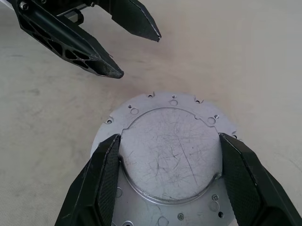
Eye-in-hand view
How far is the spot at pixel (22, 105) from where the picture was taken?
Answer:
162 mm
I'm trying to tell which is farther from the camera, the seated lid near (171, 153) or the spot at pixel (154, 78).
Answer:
the spot at pixel (154, 78)
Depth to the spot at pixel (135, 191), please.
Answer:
91 mm
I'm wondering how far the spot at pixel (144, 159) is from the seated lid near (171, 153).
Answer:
15 mm
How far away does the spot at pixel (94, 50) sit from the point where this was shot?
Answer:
107 mm
